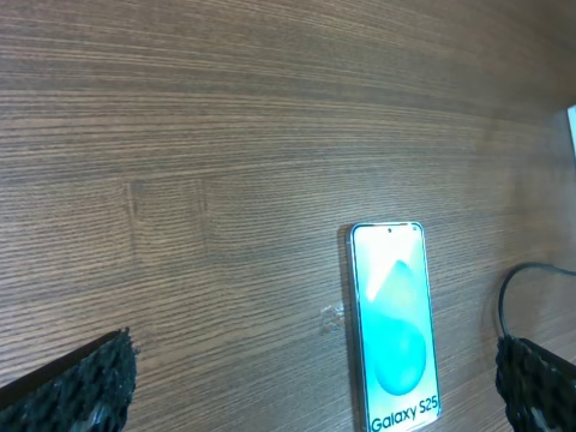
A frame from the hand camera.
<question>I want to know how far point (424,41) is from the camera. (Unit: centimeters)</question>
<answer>I'd estimate 33.8 centimeters.</answer>
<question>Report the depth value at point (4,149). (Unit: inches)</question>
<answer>Estimated at 7.1 inches.</answer>
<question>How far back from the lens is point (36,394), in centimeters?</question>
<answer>The depth is 6.8 centimeters.</answer>
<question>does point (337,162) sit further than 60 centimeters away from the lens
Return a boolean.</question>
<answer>false</answer>
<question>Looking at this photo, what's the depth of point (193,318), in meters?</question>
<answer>Looks like 0.210 meters.</answer>
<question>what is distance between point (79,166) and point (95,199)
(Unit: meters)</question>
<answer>Somewhere around 0.017 meters.</answer>
